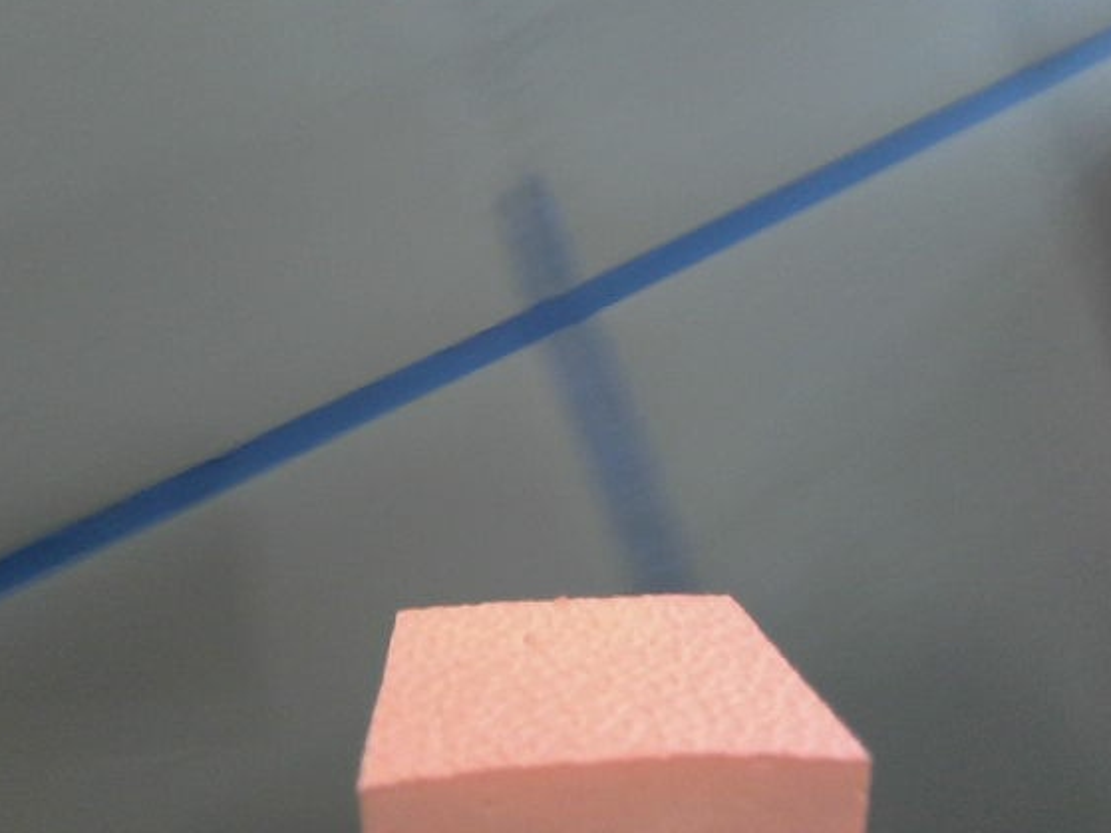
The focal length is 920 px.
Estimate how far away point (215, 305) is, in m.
0.28
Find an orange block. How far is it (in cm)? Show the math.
Location: (573, 714)
Edge pixels: (374, 713), (833, 713)
Span in the image = 833 - 374 = 459 px
Physical span ≈ 6.4 cm
Distance = focal length * physical span / span in the image = 920 * 6.4 / 459 = 12.8 cm
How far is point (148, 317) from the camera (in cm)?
27.3
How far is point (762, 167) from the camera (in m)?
0.31
